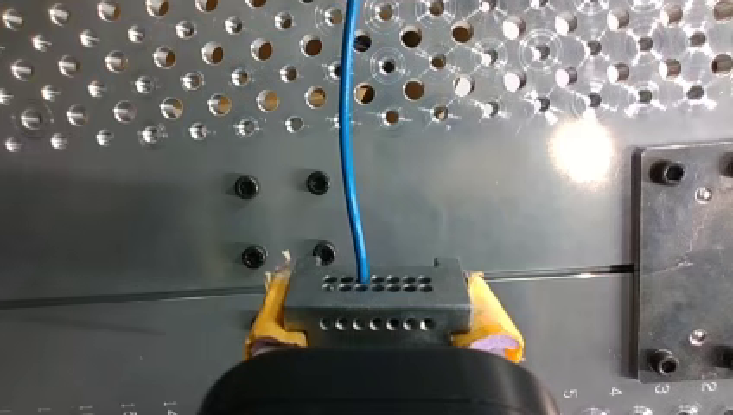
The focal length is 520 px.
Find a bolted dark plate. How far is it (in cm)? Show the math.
Position in the image: (683, 258)
Opposite edges: (685, 146), (685, 379)
Span in the image = 379 − 146 = 233 px
Actual span ≈ 9.9 cm
Depth = focal length × actual span / span in the image = 520 × 9.9 / 233 = 22.1 cm
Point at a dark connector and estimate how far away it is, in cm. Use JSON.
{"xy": [376, 294], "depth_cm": 11.5}
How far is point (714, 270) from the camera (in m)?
0.21
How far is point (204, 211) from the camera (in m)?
0.22
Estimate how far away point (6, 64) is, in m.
0.21
